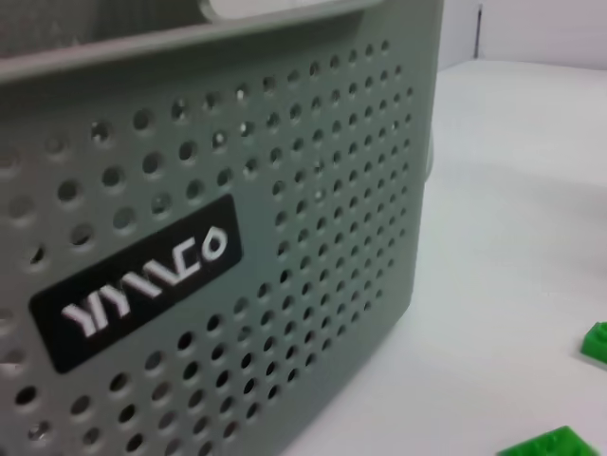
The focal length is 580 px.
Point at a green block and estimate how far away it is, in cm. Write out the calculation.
Pixel: (595, 341)
Edges: (593, 325), (593, 357)
Apparent span = 357 - 325 = 32 px
Physical span ≈ 1.5 cm
Depth = focal length * physical span / apparent span = 580 * 1.5 / 32 = 27.2 cm
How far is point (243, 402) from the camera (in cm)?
18.1
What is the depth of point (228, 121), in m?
0.145
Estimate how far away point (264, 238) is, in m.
0.168
